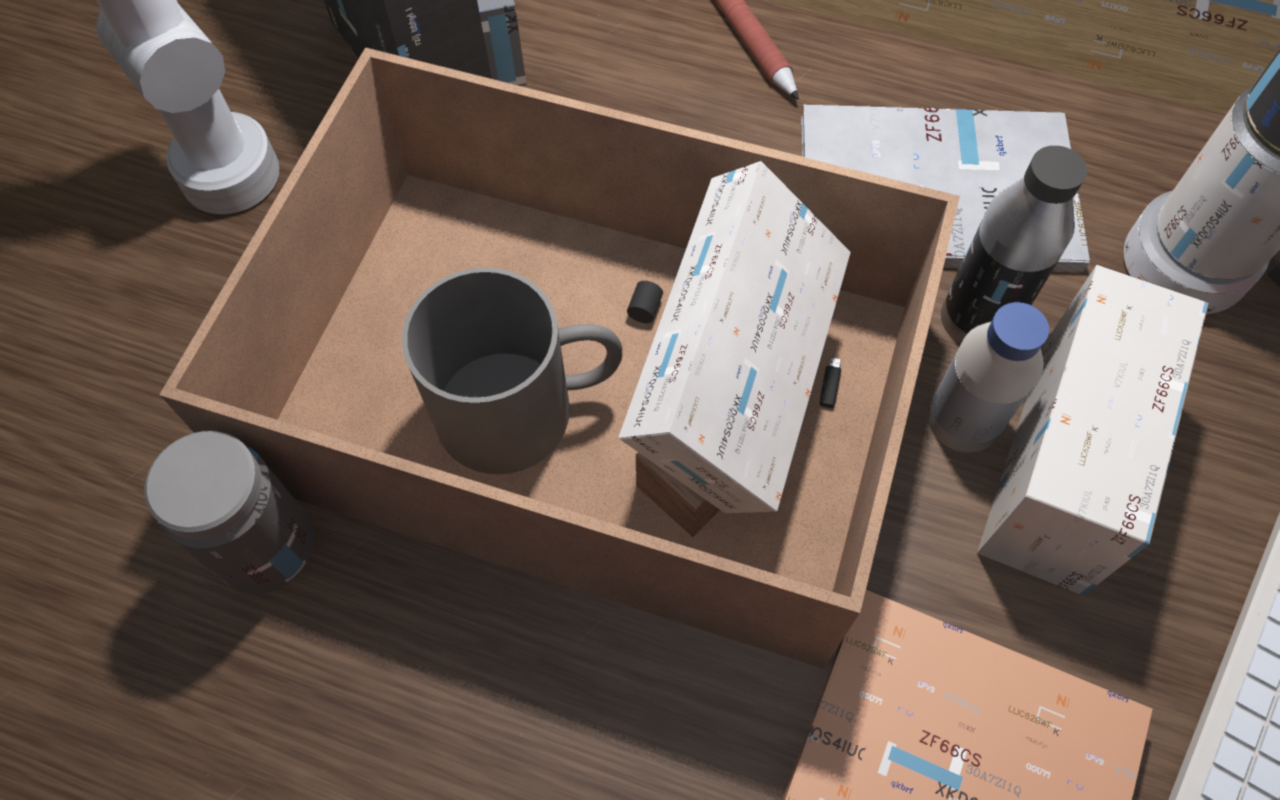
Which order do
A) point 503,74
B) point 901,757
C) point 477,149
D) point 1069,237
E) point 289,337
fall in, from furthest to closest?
point 503,74
point 477,149
point 289,337
point 1069,237
point 901,757

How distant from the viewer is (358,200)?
2.340 ft

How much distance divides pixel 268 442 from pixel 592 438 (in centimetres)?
20.0

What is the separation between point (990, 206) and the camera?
2.052 feet

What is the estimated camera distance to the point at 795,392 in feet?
1.99

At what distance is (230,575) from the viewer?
1.974 ft

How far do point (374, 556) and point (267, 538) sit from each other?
8.0cm

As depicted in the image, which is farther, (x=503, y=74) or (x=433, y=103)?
(x=503, y=74)

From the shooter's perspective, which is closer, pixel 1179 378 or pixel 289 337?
pixel 1179 378

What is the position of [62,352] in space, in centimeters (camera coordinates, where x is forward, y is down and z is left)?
(71.6, -3.2, 38.8)

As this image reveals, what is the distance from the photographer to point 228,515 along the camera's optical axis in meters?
0.55

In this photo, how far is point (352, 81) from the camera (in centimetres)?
66.4

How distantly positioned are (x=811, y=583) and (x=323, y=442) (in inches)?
11.56

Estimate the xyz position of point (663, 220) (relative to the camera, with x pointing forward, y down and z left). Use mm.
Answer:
(725, -122, -16)

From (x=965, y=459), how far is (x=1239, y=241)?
0.21 m

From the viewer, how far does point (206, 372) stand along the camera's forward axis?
1.945ft

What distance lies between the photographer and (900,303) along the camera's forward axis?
721mm
